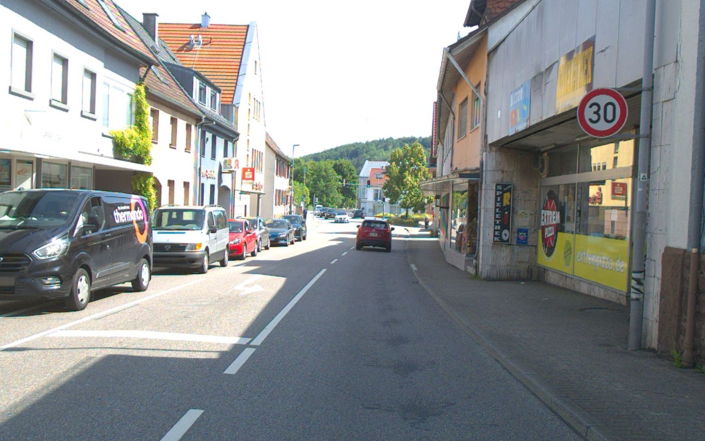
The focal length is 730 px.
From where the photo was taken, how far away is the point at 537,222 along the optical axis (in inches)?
819

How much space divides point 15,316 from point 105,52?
46.4 ft

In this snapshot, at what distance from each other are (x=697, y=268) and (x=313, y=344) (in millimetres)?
4561

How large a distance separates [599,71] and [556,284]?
7947 millimetres

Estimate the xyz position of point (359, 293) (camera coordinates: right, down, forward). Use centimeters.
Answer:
(15, 157, 1650)

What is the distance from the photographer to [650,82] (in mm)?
9401

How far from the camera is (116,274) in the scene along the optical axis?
12.9 m

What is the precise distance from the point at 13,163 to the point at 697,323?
1796cm

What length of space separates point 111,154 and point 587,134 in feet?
59.6

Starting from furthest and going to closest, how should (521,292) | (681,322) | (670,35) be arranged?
(521,292) → (670,35) → (681,322)

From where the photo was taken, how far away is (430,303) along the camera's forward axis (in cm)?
1547

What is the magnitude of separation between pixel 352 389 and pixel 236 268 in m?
15.9

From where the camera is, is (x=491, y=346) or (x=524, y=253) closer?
(x=491, y=346)

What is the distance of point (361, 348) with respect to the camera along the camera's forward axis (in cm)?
913

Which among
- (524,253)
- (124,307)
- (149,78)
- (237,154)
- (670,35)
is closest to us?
(670,35)

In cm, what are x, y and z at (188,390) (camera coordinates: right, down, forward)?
(-151, 149, 665)

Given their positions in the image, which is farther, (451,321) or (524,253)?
(524,253)

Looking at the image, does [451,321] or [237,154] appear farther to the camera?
[237,154]

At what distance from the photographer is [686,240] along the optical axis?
8625 millimetres

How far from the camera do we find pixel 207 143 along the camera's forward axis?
1511 inches

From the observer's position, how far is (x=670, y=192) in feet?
29.6

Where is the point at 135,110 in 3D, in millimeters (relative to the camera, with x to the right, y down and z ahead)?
(-8025, -3882, 26633)

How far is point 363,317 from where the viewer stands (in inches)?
482
